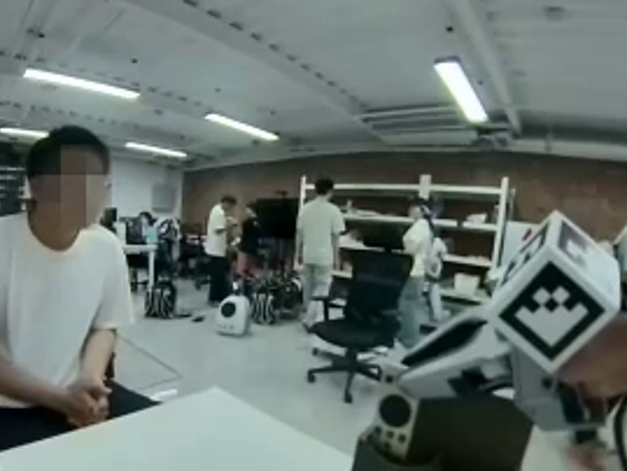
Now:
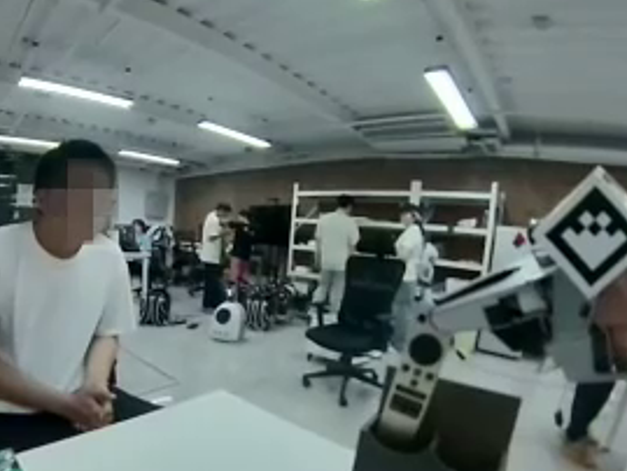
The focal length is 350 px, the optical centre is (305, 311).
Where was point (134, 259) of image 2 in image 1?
[139, 252]
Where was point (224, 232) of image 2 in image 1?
[231, 224]
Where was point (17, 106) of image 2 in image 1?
[23, 98]
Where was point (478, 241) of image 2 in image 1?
[488, 236]
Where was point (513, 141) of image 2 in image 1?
[525, 135]
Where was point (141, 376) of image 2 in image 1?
[143, 369]
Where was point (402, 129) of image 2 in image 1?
[411, 122]
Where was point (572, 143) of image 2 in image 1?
[584, 138]
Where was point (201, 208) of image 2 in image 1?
[208, 201]
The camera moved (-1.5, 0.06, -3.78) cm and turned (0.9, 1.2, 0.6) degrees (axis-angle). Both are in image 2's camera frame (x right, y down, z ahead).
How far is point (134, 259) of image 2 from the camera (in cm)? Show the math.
Match in image 1: (139, 252)
Lens distortion: too large to triangulate
Depth by eye ≈ 486.0 cm
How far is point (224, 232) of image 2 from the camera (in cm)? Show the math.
Match in image 1: (231, 224)
Lens distortion: small
With the camera's turn undone = (231, 224) rotated by (-0.9, -1.2, -0.6) degrees = (223, 230)
Disparity in y = 230 - 232 = -2 px, too small to triangulate
Depth by eye ≈ 468.9 cm
